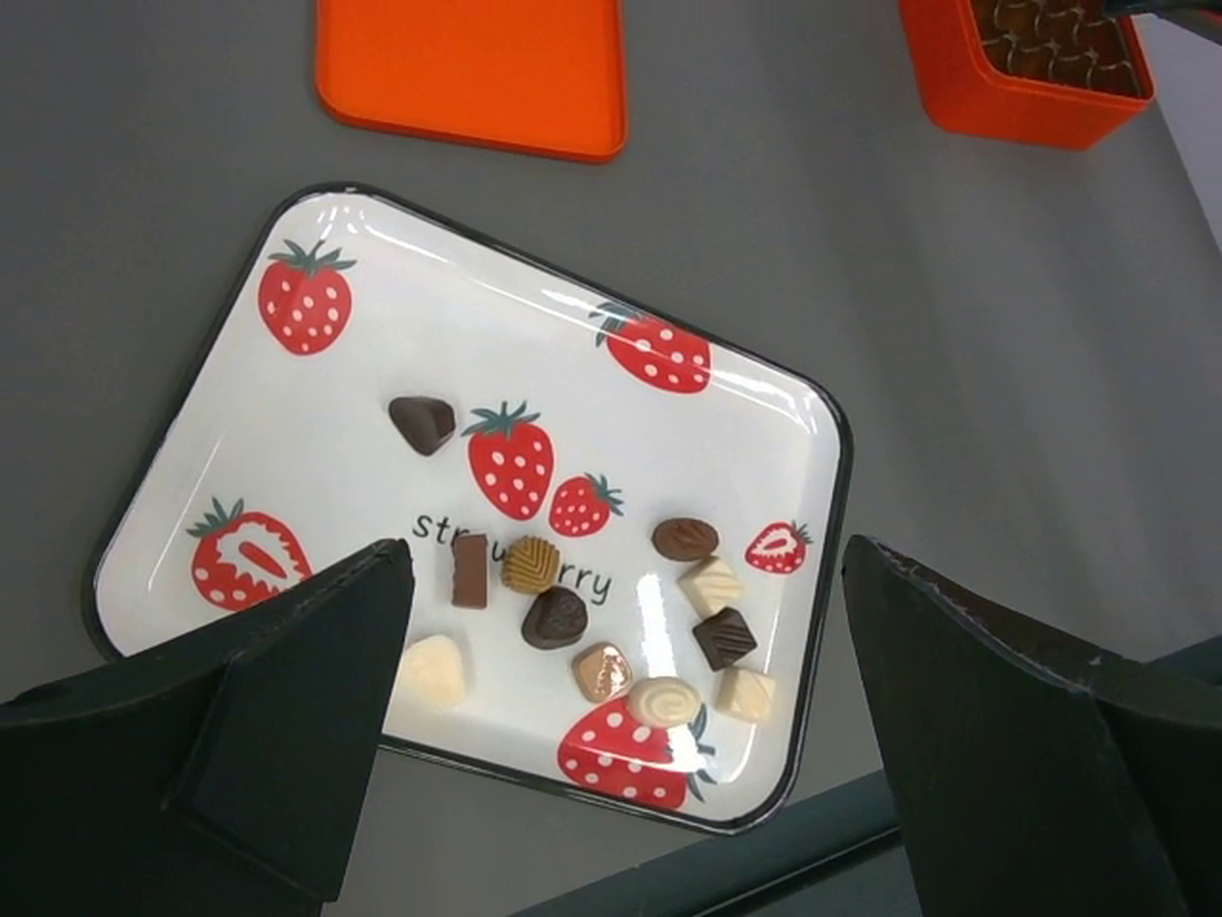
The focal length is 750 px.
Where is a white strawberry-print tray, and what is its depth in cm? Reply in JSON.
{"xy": [764, 392], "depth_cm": 45.8}
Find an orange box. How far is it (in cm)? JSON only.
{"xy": [993, 86], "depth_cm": 54.1}
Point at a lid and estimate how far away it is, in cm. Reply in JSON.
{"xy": [474, 67], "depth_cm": 45.4}
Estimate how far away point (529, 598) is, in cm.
38.4
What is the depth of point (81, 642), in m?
0.32
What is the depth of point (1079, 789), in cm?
7.1
